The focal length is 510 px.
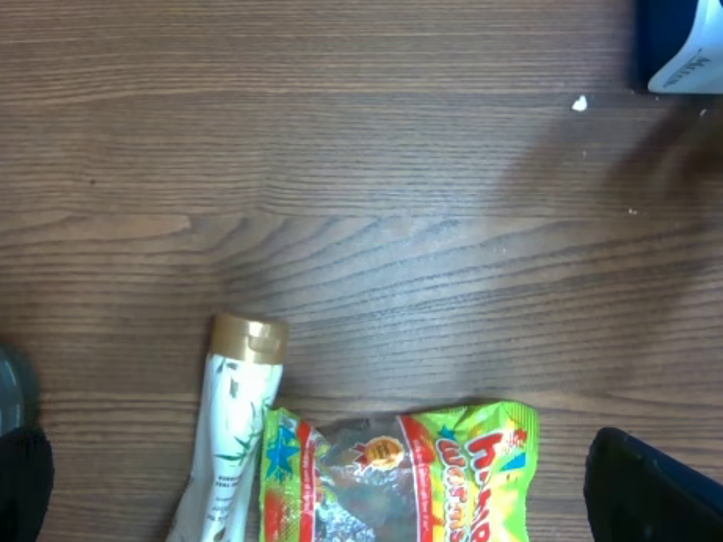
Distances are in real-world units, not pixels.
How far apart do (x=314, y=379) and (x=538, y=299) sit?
0.544ft

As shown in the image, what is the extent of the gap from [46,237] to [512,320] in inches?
12.97

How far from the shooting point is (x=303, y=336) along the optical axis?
34.8 centimetres

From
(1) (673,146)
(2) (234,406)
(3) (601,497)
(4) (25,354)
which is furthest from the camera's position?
(1) (673,146)

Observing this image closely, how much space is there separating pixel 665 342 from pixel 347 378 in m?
0.225

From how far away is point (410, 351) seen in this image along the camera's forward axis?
0.356 meters

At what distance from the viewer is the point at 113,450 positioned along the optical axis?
12.95 inches

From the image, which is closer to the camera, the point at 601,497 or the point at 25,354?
the point at 601,497

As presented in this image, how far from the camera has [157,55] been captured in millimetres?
351

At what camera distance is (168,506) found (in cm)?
33.0

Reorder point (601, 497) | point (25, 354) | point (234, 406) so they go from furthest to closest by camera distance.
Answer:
point (25, 354) > point (234, 406) > point (601, 497)

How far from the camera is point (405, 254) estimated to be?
360 mm

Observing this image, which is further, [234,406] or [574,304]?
[574,304]

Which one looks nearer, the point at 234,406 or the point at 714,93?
the point at 234,406

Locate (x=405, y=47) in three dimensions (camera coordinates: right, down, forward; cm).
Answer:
(3.1, -16.1, 37.1)

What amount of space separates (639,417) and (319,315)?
0.765ft

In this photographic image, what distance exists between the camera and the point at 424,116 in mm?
368

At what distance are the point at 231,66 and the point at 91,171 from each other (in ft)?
0.405

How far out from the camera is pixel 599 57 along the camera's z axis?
0.385 meters

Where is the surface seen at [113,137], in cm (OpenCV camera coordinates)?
(-17.5, -9.5, 34.4)

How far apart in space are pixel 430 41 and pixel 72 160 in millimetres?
268

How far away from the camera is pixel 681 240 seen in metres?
0.382

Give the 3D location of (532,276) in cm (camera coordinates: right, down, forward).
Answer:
(11.8, 0.4, 36.8)
